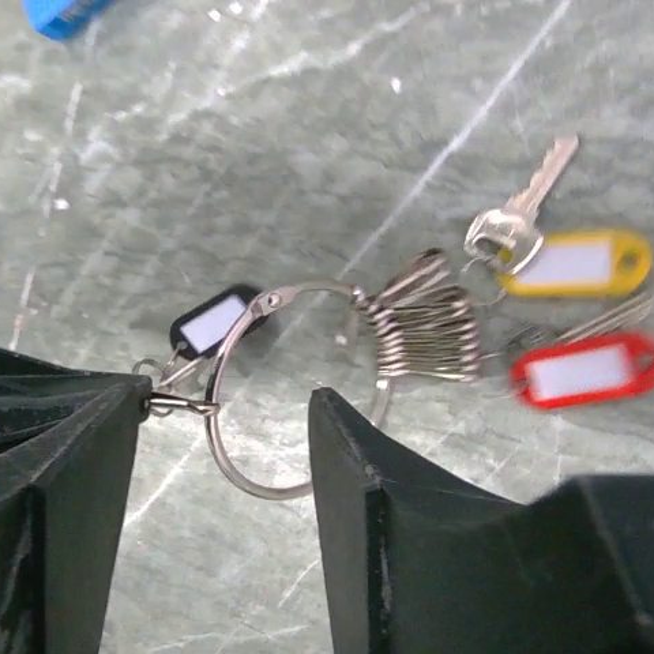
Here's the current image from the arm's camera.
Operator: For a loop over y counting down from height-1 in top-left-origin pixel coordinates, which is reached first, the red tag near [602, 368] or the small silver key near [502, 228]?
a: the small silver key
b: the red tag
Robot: b
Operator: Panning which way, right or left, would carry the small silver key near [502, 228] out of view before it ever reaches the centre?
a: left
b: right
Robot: a
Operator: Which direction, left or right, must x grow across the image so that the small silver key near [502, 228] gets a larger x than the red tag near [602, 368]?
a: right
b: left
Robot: b
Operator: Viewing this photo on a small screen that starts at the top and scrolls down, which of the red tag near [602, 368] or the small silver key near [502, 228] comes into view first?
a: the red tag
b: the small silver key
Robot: b
